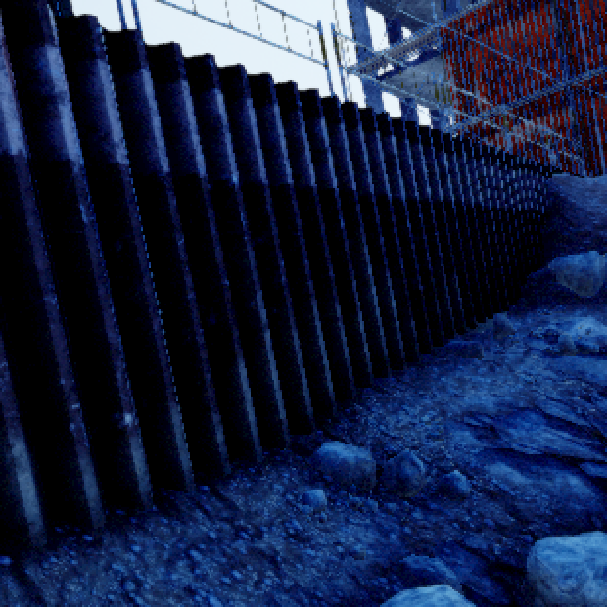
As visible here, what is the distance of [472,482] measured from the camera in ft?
20.9

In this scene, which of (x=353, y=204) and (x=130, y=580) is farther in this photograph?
(x=353, y=204)

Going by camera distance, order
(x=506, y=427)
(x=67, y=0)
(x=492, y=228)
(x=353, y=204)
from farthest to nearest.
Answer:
(x=492, y=228)
(x=67, y=0)
(x=353, y=204)
(x=506, y=427)

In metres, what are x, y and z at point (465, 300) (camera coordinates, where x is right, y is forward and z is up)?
(2.66, 11.40, -0.04)

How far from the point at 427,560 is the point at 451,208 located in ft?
24.7

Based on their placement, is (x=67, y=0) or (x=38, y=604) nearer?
(x=38, y=604)

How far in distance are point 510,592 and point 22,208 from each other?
15.7ft

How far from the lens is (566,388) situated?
28.9 ft

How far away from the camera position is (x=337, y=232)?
8.07 meters

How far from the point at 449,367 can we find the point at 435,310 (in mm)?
1213

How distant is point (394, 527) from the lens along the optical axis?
18.0ft

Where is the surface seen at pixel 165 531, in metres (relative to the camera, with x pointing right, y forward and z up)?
(-1.04, 4.45, -1.73)

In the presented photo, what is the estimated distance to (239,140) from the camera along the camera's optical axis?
6.81 meters

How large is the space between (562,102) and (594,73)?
2.68 metres

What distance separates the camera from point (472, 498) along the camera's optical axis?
6142 millimetres

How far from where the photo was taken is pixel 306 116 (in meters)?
8.10

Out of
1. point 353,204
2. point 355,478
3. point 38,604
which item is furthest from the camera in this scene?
point 353,204

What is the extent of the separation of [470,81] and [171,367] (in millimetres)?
24505

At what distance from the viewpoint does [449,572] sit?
4937mm

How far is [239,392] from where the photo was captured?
19.3ft

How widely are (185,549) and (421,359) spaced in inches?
226

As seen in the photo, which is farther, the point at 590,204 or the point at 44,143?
the point at 590,204

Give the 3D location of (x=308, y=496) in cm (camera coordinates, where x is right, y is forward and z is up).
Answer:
(3, 542, -171)
